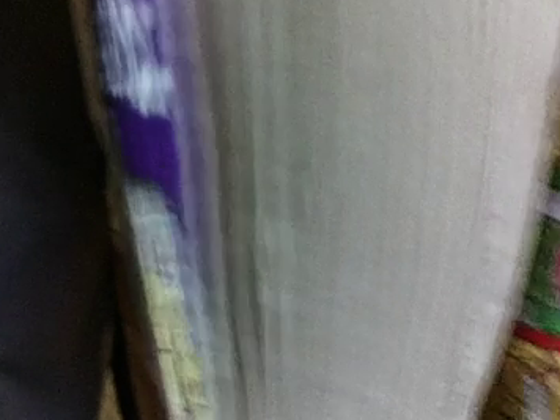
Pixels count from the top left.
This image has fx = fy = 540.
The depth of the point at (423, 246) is 59 millimeters.
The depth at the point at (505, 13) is 49 millimeters.
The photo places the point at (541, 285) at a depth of 63 millimeters.
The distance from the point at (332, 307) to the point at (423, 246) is 13 millimeters.
